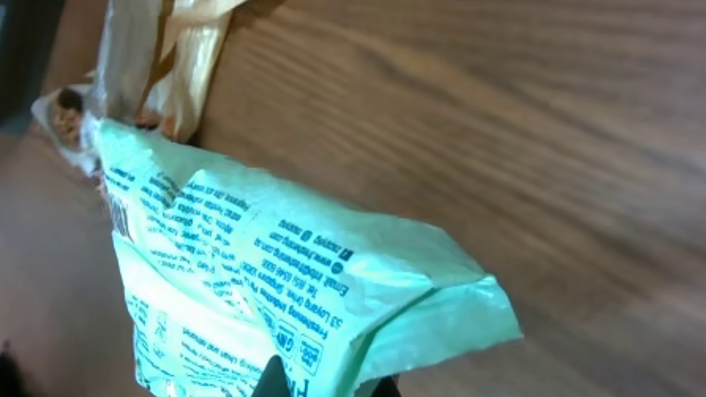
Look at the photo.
<question>How much distance separates the camera from the spot at pixel (428, 49)?
1) 135 mm
2) 218 mm</question>
<answer>2</answer>
<question>Estimate the true distance between the spot at pixel (510, 277) and the spot at pixel (602, 113).
1) 65 mm
2) 134 mm</question>
<answer>1</answer>
<question>What distance is the spot at pixel (46, 345) from the camera at?
1) 910 mm
2) 418 mm</question>
<answer>2</answer>
<question>Out of the spot at pixel (299, 356) and the spot at pixel (248, 71), which one is the farther away?
1) the spot at pixel (248, 71)
2) the spot at pixel (299, 356)</question>
<answer>1</answer>
<question>Depth reading at the spot at pixel (602, 113)?
1) 174 mm
2) 86 mm
3) 351 mm</question>
<answer>1</answer>
<question>I'm checking: the spot at pixel (510, 277) further than 95 mm from the camera?
1) No
2) Yes</question>
<answer>2</answer>
